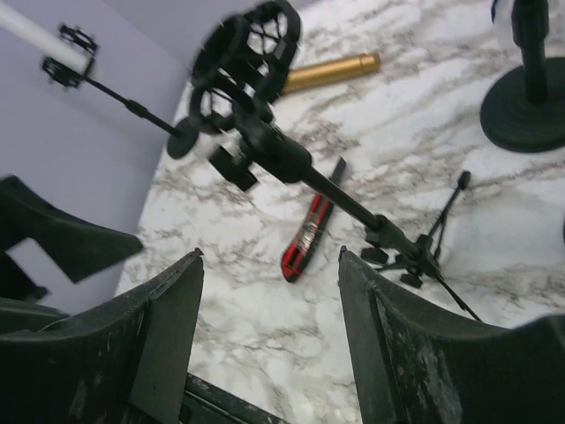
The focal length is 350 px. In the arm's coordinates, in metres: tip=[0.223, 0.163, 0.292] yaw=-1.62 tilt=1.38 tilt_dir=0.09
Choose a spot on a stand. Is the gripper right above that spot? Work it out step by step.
Stand: at (523, 110)
Going straight down, the gripper lands at: (444, 331)
Offset right in the picture ~ 0.130 m
Offset up in the picture ~ 0.209 m
Picture right, in the arm's axes = (cos(yaw), sin(yaw)) = (cos(-1.62), sin(-1.62)) = (-0.049, -0.999)
Picture up, in the arm's axes = (-sin(yaw), cos(yaw)) = (0.999, -0.049)
Move = offset right * picture right + offset up * picture up = 0.130 * (-0.049, -0.999) + 0.209 * (0.999, -0.049) = (0.202, -0.140) m
New position = tip + move = (0.223, 0.163) + (0.202, -0.140) = (0.425, 0.023) m
Length of the move = sqrt(0.202**2 + (-0.140)**2) = 0.246 m
Lined up (within 0.02 m)? 0.246 >= 0.02, so no
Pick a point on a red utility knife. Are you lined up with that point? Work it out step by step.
Red utility knife: at (298, 253)
Going straight down, the gripper lands at: (444, 331)
Offset right in the picture ~ -0.168 m
Offset up in the picture ~ 0.119 m
Picture right, in the arm's axes = (cos(yaw), sin(yaw)) = (cos(-1.62), sin(-1.62)) = (-0.049, -0.999)
Picture up, in the arm's axes = (-sin(yaw), cos(yaw)) = (0.999, -0.049)
Move = offset right * picture right + offset up * picture up = -0.168 * (-0.049, -0.999) + 0.119 * (0.999, -0.049) = (0.127, 0.162) m
New position = tip + move = (0.223, 0.163) + (0.127, 0.162) = (0.350, 0.325) m
Length of the move = sqrt(0.127**2 + 0.162**2) = 0.206 m
Lined up (within 0.02 m)? 0.206 >= 0.02, so no
